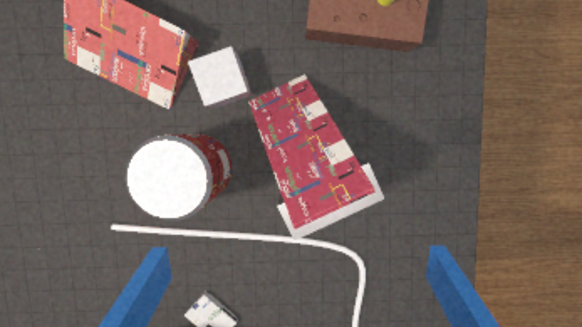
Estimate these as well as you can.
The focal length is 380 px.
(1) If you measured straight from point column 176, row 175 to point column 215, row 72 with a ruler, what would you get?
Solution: Around 115 mm
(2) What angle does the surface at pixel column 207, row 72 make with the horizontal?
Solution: Around 0°
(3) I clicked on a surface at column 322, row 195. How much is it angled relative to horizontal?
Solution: Around 52°
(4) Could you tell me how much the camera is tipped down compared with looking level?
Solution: Around 85°
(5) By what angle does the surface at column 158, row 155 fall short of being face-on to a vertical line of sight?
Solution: Around 0°
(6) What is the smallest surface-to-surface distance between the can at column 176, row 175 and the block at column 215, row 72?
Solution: Around 30 mm
